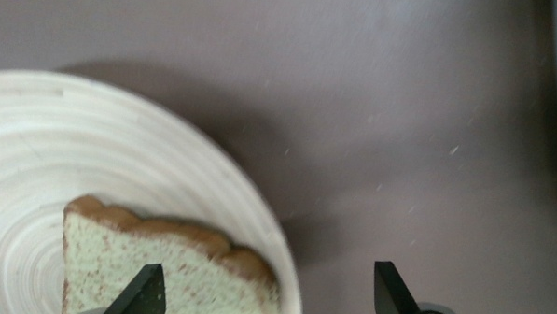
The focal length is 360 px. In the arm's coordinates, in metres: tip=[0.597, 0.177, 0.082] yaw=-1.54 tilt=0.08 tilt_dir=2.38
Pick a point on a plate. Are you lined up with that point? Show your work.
Plate: pixel (72, 136)
Where the gripper would land: (277, 230)
Gap right in the image: about -0.120 m
Gap up in the image: about 0.053 m
Image right, in the arm's axes = (cos(yaw), sin(yaw)) = (cos(-1.54), sin(-1.54)) = (0.031, -1.000)
Image up, in the arm's axes = (-sin(yaw), cos(yaw)) = (1.000, 0.031)
Move = gap right * image right + gap up * image up = -0.120 * (0.031, -1.000) + 0.053 * (1.000, 0.031) = (0.049, 0.122) m
Goal = tip + move = (0.597, 0.177) + (0.049, 0.122) = (0.646, 0.299) m
Length of the move = sqrt(0.049^2 + 0.122^2) = 0.131 m
Lined up (within 0.02 m)? 0.131 >= 0.02, so no
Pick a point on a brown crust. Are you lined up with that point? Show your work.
Brown crust: pixel (242, 262)
Where the gripper would land: (277, 230)
Gap right in the image: about -0.020 m
Gap up in the image: about -0.017 m
Image right, in the arm's axes = (cos(yaw), sin(yaw)) = (cos(-1.54), sin(-1.54)) = (0.031, -1.000)
Image up, in the arm's axes = (-sin(yaw), cos(yaw)) = (1.000, 0.031)
Move = gap right * image right + gap up * image up = -0.020 * (0.031, -1.000) + (-0.017) * (1.000, 0.031) = (-0.018, 0.019) m
Goal = tip + move = (0.597, 0.177) + (-0.018, 0.019) = (0.579, 0.196) m
Length of the move = sqrt((-0.018)^2 + 0.019^2) = 0.026 m
Lined up (within 0.02 m)? 0.026 >= 0.02, so no
